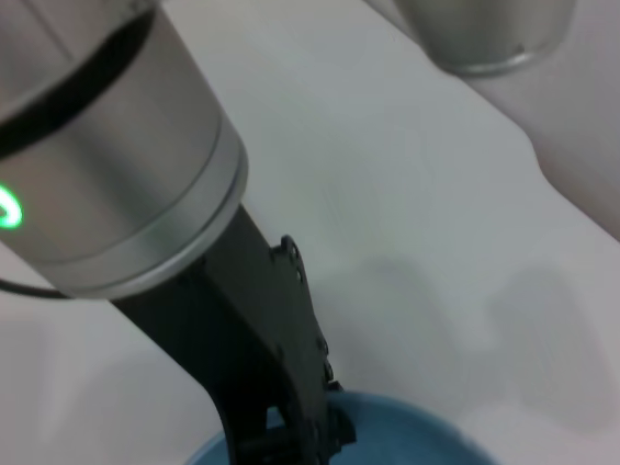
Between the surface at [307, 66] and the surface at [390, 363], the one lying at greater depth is the surface at [307, 66].
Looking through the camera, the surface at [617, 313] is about 41 centimeters away.
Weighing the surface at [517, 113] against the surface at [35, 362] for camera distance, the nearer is the surface at [35, 362].
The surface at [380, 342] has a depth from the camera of 40 centimeters.
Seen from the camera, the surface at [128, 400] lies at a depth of 38 centimeters.
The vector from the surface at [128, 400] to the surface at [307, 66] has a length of 30 centimeters.
